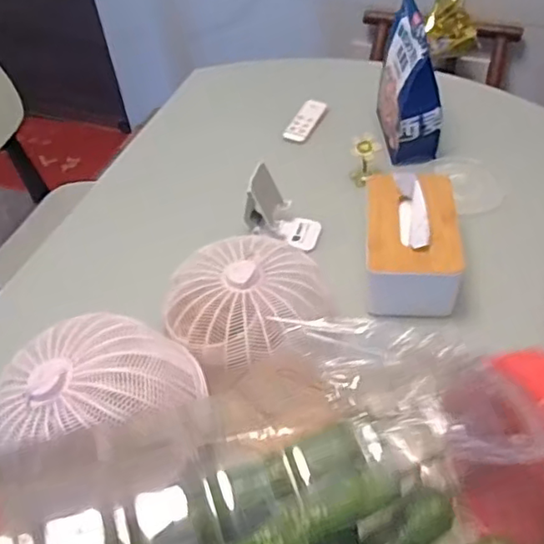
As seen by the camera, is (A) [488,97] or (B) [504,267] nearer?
(B) [504,267]

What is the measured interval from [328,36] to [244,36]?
0.996 feet

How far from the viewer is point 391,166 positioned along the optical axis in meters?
1.101

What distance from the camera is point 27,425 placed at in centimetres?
62.0

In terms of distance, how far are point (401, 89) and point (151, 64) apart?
142.7cm

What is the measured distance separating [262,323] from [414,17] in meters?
0.618

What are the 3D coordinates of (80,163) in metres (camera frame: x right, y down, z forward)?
(-0.804, -0.457, 2.589)

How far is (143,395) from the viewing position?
24.83 inches

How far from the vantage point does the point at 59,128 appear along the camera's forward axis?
2524 mm

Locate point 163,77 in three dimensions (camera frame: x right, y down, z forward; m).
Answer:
(-0.391, -0.706, 2.229)

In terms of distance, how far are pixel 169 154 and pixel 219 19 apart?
3.803 feet

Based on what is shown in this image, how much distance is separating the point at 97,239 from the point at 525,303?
682 mm

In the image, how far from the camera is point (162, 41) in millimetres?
2172

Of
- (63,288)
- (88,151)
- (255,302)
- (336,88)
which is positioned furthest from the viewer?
(88,151)

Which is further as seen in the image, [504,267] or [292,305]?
[504,267]

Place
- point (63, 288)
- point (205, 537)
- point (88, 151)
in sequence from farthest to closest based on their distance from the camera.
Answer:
point (88, 151), point (63, 288), point (205, 537)

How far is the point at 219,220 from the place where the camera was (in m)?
1.040

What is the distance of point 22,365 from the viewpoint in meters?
0.679

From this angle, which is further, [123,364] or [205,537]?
[123,364]

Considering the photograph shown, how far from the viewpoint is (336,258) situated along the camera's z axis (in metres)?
0.943

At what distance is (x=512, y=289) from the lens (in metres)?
0.894

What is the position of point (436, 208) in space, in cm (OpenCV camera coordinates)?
(23.5, -9.1, 85.9)

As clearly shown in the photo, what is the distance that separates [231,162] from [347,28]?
105.2 cm
